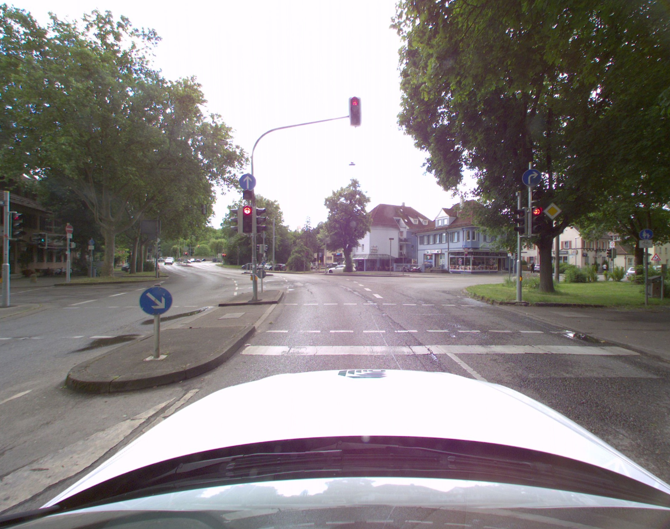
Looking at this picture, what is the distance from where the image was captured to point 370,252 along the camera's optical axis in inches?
2212

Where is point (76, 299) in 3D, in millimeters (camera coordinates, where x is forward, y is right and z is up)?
(13896, -11355, -1533)

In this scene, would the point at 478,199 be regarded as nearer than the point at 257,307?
No

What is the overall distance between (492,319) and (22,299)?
19595 millimetres

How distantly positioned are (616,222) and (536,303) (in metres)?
20.6

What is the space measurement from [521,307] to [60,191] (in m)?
38.2

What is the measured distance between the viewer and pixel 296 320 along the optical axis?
7.52 metres

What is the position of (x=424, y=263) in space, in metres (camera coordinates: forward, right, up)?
(51.93, 16.49, 0.23)

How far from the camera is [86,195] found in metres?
25.5

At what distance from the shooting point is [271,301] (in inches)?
416

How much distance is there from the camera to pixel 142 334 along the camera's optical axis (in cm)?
674

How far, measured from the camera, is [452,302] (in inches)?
421

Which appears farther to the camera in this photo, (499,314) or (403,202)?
(403,202)

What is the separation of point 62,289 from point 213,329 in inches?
726

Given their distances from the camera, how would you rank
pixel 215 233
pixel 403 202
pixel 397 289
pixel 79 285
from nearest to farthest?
pixel 397 289 < pixel 79 285 < pixel 215 233 < pixel 403 202

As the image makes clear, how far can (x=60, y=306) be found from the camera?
38.2 ft

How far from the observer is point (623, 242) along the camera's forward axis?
2186 centimetres

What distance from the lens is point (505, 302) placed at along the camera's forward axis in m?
9.97

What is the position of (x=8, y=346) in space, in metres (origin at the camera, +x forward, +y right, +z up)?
(6.08, -6.15, -1.53)

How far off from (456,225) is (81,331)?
147 feet

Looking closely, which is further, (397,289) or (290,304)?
(397,289)

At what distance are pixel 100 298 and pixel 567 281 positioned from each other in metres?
31.8

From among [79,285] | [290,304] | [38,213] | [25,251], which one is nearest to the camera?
[290,304]
